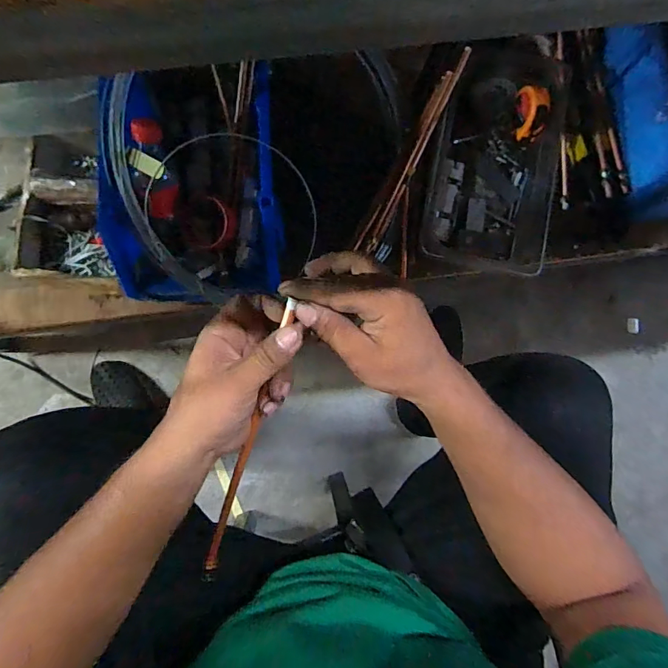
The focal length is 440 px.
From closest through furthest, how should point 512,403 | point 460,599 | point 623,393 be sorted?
point 460,599
point 512,403
point 623,393

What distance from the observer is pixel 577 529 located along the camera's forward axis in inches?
13.44

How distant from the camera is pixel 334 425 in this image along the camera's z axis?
2.924 ft

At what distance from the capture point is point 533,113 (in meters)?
0.653

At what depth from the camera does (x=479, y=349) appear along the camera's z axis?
0.921 meters

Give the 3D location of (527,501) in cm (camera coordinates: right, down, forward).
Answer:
(14.8, 12.8, 33.6)

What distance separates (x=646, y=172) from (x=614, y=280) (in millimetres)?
323

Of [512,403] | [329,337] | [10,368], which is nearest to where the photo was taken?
[329,337]

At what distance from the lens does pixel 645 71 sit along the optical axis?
0.655 meters

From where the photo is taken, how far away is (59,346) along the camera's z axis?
84.1 cm

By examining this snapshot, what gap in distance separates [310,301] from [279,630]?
27.3 cm

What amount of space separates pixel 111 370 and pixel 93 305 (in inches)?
7.71

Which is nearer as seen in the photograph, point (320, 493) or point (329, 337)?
point (329, 337)

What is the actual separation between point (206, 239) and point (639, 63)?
2.287 ft

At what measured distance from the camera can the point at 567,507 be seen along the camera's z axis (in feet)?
1.125

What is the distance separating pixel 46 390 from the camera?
2.794 feet

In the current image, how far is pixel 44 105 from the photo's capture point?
0.580 m

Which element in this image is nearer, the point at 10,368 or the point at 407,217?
the point at 407,217

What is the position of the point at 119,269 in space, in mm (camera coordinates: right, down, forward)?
(-269, -81, 551)

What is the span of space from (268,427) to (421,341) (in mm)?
634

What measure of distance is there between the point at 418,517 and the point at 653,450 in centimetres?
78.4

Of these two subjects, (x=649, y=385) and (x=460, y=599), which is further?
(x=649, y=385)

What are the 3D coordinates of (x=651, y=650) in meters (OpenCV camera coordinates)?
(0.201, 0.200, 0.277)
